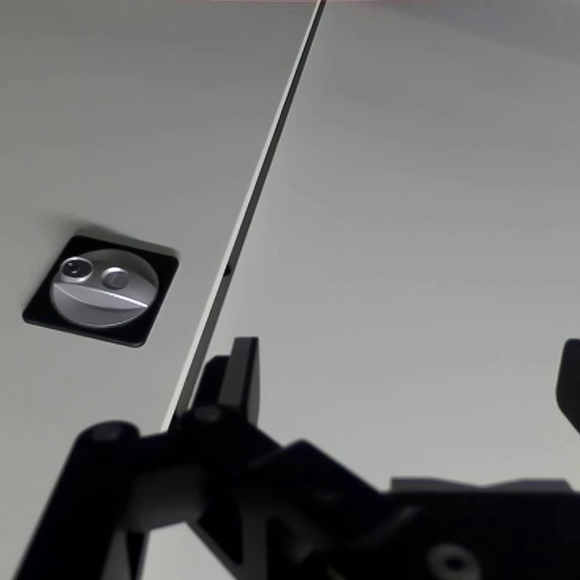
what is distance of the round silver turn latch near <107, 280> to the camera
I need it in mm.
405 mm.
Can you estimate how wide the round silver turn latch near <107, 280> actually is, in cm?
7.5 cm.
